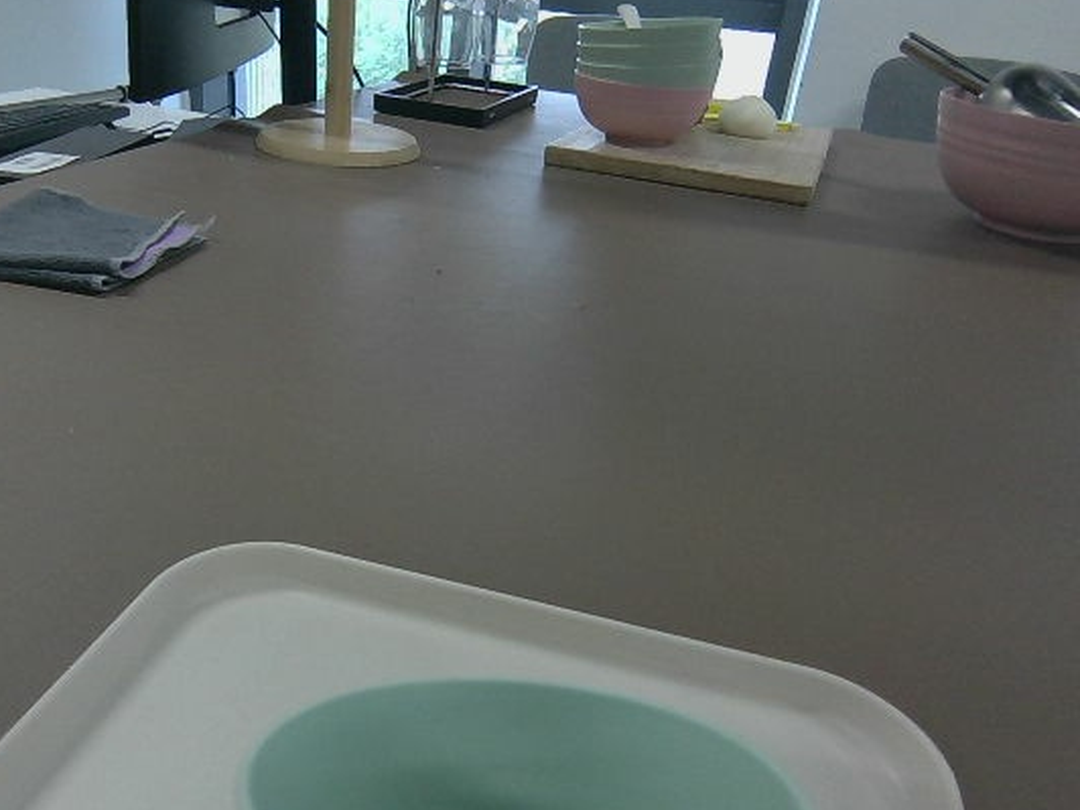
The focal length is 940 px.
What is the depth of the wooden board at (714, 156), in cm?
84.8
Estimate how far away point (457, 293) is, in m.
0.54
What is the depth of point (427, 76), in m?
1.15
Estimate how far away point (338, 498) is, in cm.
34.2
